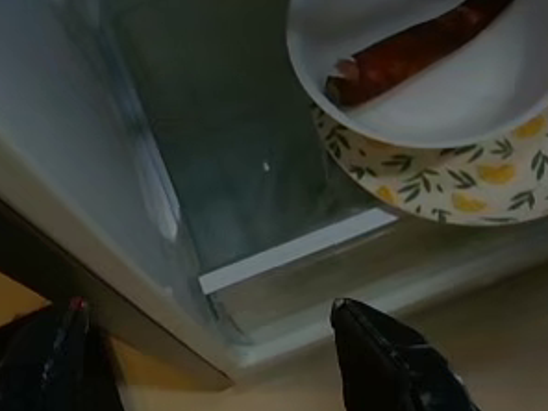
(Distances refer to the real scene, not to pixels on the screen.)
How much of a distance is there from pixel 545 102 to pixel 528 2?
0.047 meters

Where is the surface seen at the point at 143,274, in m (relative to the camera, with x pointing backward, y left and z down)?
(-0.229, 0.041, 0.022)

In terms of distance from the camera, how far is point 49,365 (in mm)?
84

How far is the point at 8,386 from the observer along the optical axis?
7.9 cm

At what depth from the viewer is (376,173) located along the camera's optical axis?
1.124 feet

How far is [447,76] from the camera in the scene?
0.346 meters

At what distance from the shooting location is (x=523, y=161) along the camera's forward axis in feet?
1.117

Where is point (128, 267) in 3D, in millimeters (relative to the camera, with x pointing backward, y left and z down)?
(-216, 43, 18)

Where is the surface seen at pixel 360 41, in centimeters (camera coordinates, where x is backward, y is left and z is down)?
(-34.6, -3.7, -7.3)

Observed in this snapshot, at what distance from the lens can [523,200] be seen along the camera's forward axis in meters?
0.334

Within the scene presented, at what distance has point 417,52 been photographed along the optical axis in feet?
1.115

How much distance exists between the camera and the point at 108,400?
1.837ft

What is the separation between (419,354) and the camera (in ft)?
0.297
